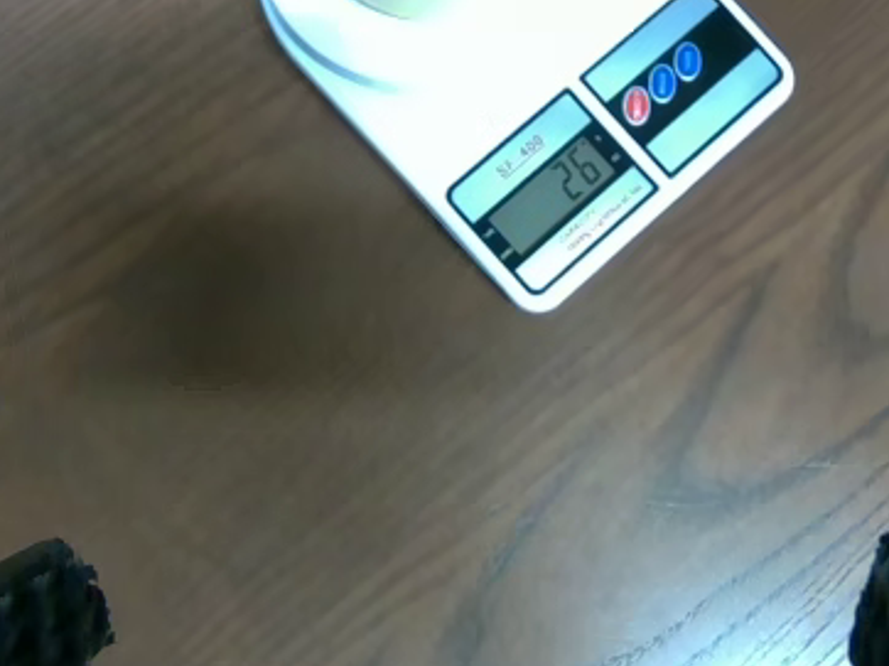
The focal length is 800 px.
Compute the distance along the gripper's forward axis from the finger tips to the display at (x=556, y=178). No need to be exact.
About 24 centimeters.

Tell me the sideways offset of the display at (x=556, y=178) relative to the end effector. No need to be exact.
Right: 3 centimeters.

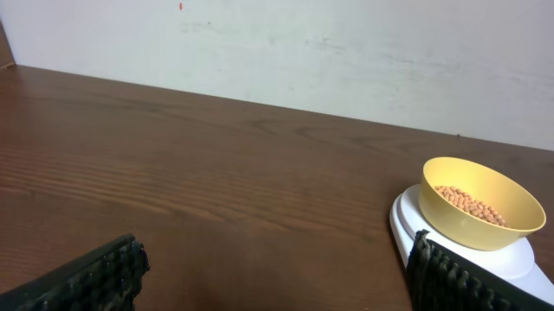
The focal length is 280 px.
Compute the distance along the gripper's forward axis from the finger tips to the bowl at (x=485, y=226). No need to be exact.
About 13 centimeters.

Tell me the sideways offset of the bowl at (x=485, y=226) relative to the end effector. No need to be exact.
Right: 19 centimeters.

